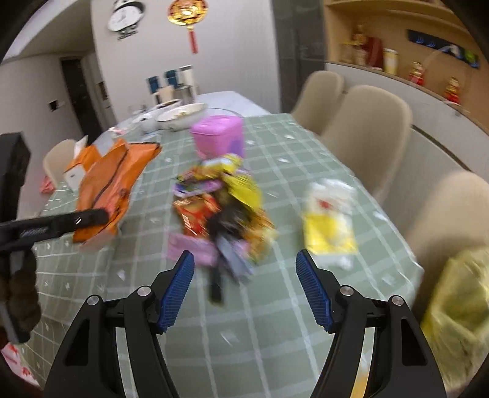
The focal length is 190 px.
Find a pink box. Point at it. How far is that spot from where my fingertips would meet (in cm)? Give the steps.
Where the fingertips would meet: pixel (246, 258), depth: about 12.9 cm
Pink box: pixel (218, 134), depth: about 29.3 cm
Ahead = object depth - fingertip depth = 29.3 - 12.9 = 16.4 cm
Right of the fingertips: about -4.5 cm
Down from the fingertips: about -15.3 cm
Distance = sqrt(ahead^2 + right^2 + down^2) = sqrt(16.4^2 + (-4.5)^2 + (-15.3)^2) = 22.9 cm
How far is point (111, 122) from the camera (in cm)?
307.4
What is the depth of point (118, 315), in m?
0.058
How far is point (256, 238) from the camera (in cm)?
21.5
